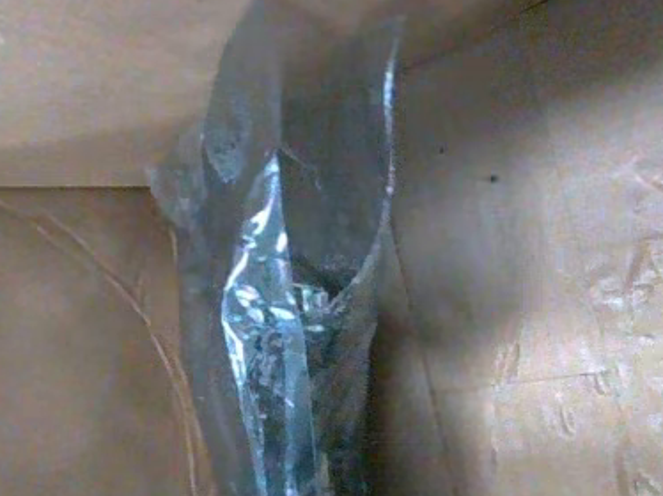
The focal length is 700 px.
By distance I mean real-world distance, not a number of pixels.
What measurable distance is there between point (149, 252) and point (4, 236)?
0.240 ft

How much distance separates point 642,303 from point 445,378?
0.070 meters

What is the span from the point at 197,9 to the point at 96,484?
0.634 feet

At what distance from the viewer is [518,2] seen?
0.719 ft

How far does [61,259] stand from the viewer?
28.3 centimetres

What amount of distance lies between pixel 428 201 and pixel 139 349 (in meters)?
0.145

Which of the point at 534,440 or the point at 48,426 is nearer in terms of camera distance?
the point at 534,440

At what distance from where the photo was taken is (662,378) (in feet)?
0.683

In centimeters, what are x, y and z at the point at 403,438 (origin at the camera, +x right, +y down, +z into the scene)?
(2.6, 7.1, 26.1)

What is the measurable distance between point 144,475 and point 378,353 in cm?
11.8

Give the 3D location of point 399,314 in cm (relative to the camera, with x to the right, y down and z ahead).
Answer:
(2.5, 2.5, 26.0)

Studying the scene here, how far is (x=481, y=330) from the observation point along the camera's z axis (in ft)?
0.790

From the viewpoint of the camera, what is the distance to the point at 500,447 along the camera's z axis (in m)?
0.238

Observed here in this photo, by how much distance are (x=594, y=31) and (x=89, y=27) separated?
145 millimetres

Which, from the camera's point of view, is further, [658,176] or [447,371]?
[447,371]

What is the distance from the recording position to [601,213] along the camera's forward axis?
0.216 meters

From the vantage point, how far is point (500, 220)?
0.235 m

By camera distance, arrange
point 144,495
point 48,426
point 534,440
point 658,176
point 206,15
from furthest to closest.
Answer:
point 144,495, point 48,426, point 534,440, point 658,176, point 206,15

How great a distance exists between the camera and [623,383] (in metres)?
0.214

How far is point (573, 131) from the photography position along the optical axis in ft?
0.723

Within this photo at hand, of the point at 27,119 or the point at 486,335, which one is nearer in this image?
the point at 27,119

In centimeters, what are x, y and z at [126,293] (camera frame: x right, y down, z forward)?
(-9.2, 2.0, 30.6)

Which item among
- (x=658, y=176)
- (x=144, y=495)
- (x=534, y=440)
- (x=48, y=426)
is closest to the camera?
(x=658, y=176)
